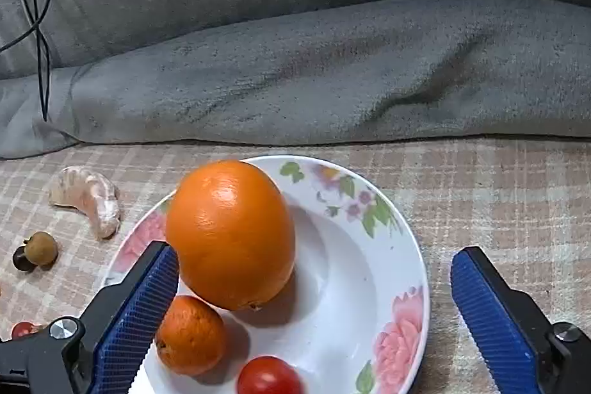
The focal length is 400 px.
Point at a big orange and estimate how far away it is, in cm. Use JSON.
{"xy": [229, 220], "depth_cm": 16.9}
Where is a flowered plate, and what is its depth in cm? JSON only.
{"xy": [349, 321], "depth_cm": 17.6}
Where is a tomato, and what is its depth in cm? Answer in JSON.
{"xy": [271, 393], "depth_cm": 13.9}
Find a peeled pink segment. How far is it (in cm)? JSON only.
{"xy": [79, 188], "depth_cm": 29.2}
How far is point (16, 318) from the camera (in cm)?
23.4
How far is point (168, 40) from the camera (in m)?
0.306
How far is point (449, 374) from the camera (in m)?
0.152
